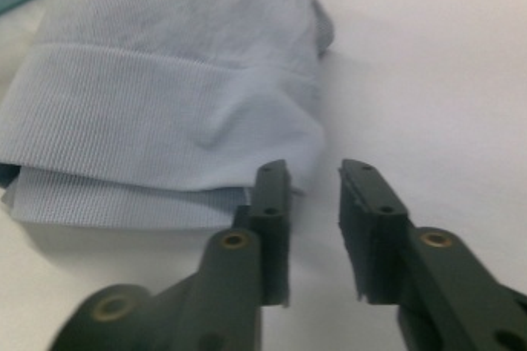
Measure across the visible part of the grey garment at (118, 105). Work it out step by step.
Physical size ~ 13.5 cm
Edges: (2, 105), (313, 105)
Size in the image = 313 - 2 = 311 px
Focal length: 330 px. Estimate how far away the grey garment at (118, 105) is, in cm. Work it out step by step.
Depth = focal length * physical size / size in the image = 330 * 13.5 / 311 = 14.3 cm
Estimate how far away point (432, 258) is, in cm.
6.4
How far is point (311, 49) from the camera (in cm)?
17.0
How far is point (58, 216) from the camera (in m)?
0.134
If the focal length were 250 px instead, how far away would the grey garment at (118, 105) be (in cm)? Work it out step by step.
Depth = focal length * physical size / size in the image = 250 * 13.5 / 311 = 10.9 cm
